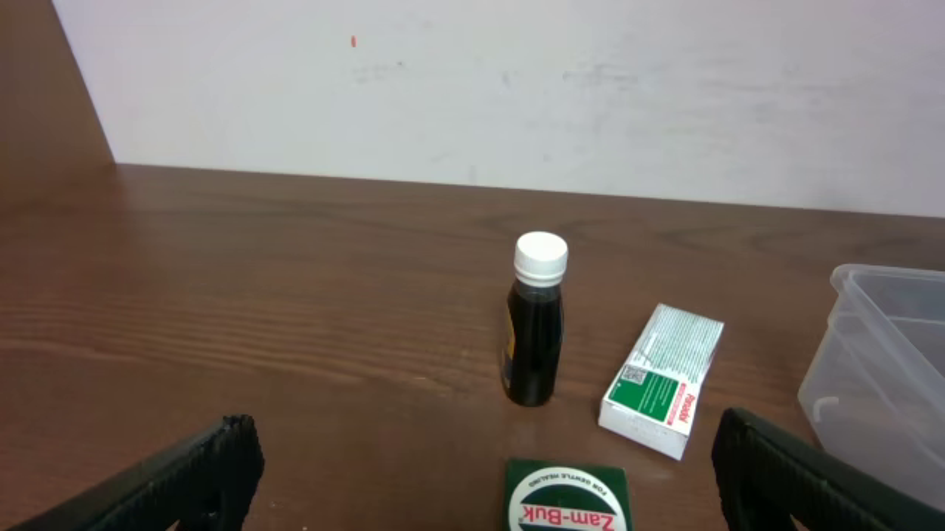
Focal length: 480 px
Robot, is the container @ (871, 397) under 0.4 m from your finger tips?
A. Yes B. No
A.
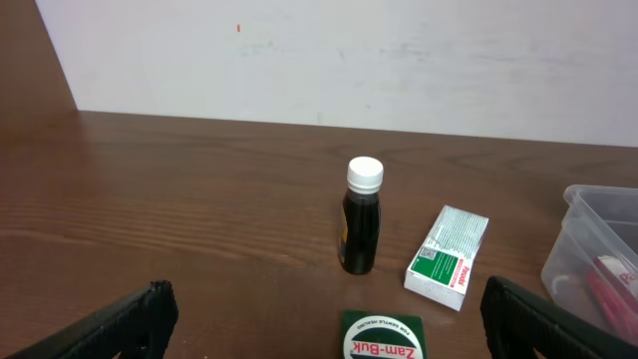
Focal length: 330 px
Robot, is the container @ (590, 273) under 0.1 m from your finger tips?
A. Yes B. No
B.
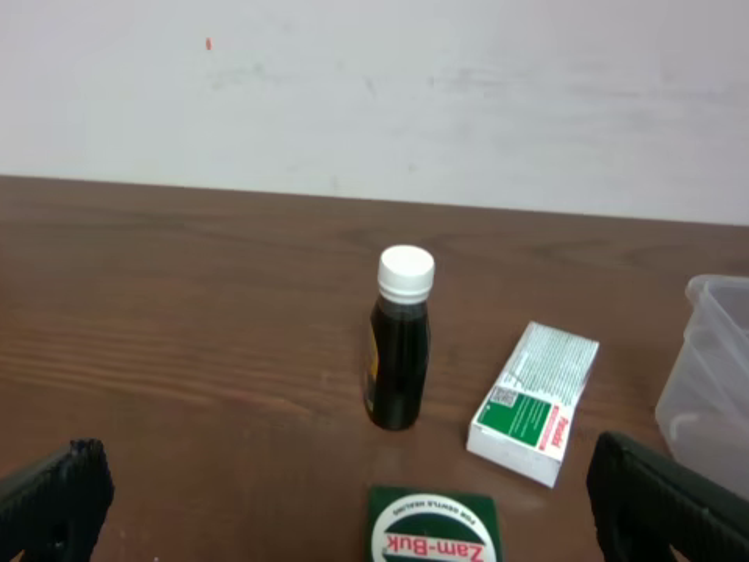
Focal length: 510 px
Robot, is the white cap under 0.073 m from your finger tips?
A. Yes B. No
B.
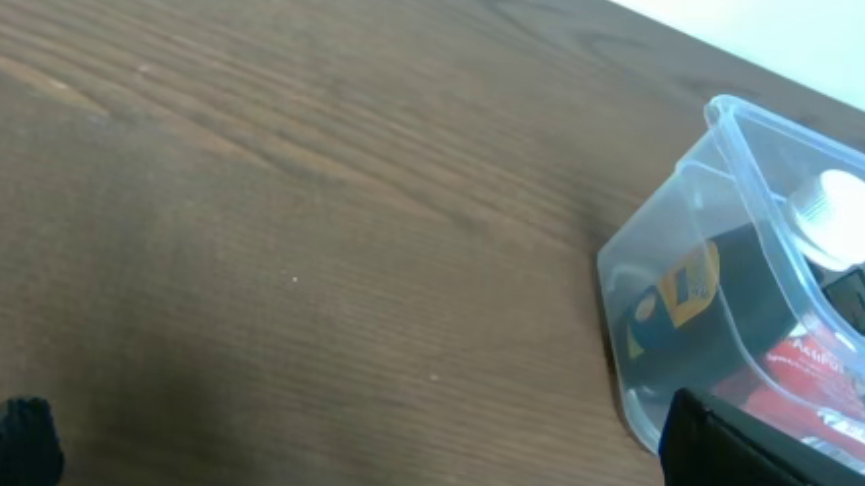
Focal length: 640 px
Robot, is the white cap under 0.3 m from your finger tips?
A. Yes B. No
A.
